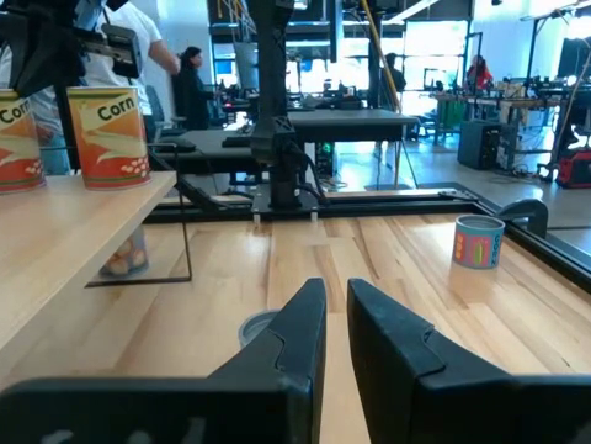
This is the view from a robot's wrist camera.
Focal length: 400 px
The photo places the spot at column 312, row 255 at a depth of 604 mm.
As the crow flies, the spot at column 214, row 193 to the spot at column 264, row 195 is 296 mm.
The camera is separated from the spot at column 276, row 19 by 653 mm.
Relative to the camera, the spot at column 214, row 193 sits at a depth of 1088 mm.
